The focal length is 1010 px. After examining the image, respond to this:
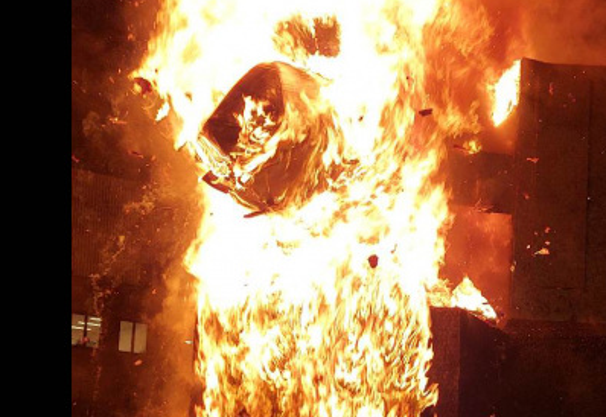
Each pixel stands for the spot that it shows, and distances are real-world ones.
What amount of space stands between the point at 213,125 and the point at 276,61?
21.6 inches

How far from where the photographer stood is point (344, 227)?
6600mm

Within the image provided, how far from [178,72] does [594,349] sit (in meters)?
3.64

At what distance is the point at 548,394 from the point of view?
18.0 feet

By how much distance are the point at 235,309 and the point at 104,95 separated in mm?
8137

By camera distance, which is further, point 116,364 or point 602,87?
point 116,364

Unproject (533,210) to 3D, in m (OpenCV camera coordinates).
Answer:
(1.40, 0.01, 6.04)

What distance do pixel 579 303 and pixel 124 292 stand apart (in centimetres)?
2703

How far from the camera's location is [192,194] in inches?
657

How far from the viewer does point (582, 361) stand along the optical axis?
5.50 meters

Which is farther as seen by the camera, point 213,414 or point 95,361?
point 95,361

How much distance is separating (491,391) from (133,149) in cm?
1591

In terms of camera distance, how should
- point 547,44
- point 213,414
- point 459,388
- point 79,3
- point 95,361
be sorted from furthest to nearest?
point 95,361 → point 79,3 → point 547,44 → point 213,414 → point 459,388

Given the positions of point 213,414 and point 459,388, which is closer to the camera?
point 459,388

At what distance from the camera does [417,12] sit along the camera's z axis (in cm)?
720

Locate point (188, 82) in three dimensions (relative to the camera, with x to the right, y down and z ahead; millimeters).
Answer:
(-811, -889, 7409)

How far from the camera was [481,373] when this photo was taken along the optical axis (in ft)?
18.1

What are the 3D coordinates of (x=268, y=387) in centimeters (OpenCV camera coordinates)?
(-22, 116, 651)

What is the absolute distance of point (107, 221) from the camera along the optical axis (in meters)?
24.2

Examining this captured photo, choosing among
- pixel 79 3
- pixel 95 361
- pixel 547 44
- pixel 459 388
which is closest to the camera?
pixel 459 388

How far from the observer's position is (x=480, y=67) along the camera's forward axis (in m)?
7.23

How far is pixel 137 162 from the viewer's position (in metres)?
23.6

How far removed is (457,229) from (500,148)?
1.90 ft
